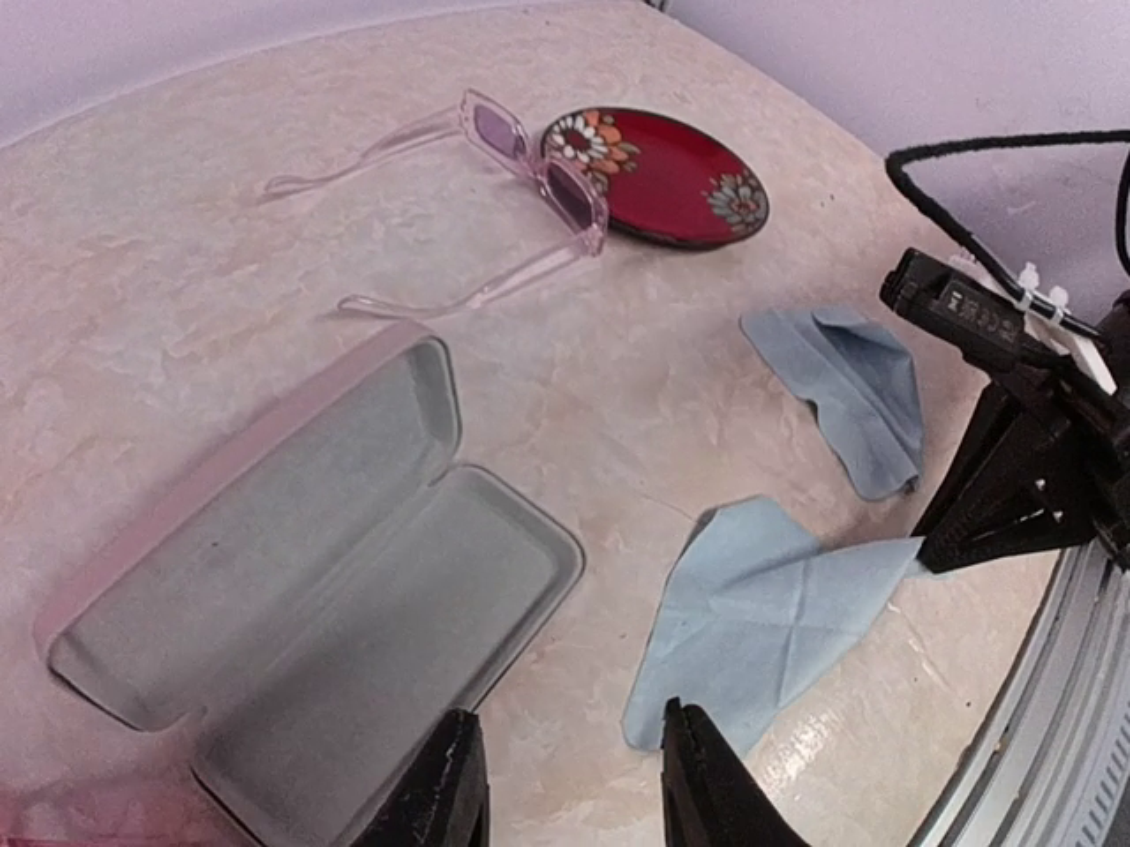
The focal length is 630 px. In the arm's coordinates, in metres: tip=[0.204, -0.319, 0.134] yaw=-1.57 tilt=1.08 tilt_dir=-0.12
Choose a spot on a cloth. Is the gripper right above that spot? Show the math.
Cloth: at (834, 357)
Where the gripper would land: (496, 772)
Offset right in the picture ≈ 0.187 m
Offset up in the picture ≈ 0.215 m
Picture right, in the arm's axes = (cos(yaw), sin(yaw)) = (cos(-1.57), sin(-1.57)) = (0.001, -1.000)
Picture up, in the arm's axes = (-sin(yaw), cos(yaw)) = (1.000, 0.001)
Move = offset right × picture right + offset up × picture up = 0.187 × (0.001, -1.000) + 0.215 × (1.000, 0.001) = (0.215, -0.187) m
Goal = tip + move = (0.204, -0.319) + (0.215, -0.187) = (0.419, -0.506) m
Length of the move = √(0.215² + (-0.187)²) = 0.285 m
Lined up (within 0.02 m)? 0.285 ≥ 0.02, so no
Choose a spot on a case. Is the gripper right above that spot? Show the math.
Case: at (331, 586)
Where the gripper would land: (496, 772)
Offset right in the picture ≈ -0.065 m
Offset up in the picture ≈ 0.064 m
Picture right, in the arm's axes = (cos(yaw), sin(yaw)) = (cos(-1.57), sin(-1.57)) = (0.001, -1.000)
Picture up, in the arm's axes = (-sin(yaw), cos(yaw)) = (1.000, 0.001)
Move = offset right × picture right + offset up × picture up = -0.065 × (0.001, -1.000) + 0.064 × (1.000, 0.001) = (0.064, 0.065) m
Goal = tip + move = (0.204, -0.319) + (0.064, 0.065) = (0.268, -0.254) m
Length of the move = √(0.064² + 0.065²) = 0.091 m
Lined up (within 0.02 m)? 0.091 ≥ 0.02, so no
